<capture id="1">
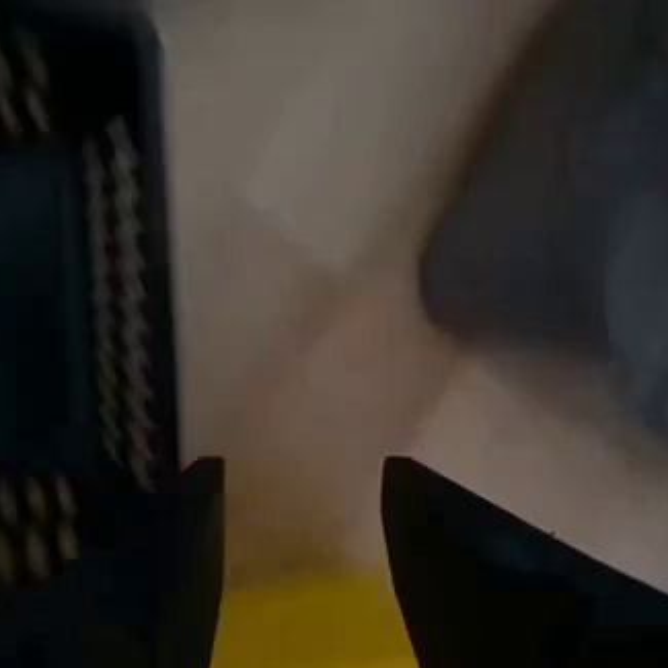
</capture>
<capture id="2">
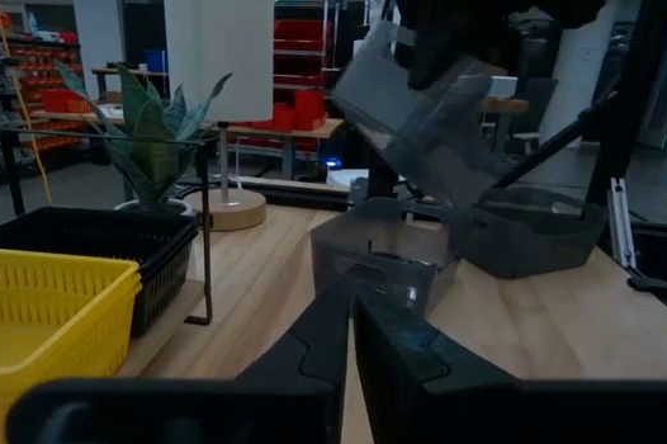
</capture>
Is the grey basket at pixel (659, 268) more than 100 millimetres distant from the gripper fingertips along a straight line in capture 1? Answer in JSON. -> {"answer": true}
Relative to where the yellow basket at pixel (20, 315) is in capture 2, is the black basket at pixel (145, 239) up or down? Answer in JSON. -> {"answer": "up"}
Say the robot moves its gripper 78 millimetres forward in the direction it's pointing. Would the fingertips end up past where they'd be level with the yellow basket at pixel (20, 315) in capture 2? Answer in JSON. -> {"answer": false}
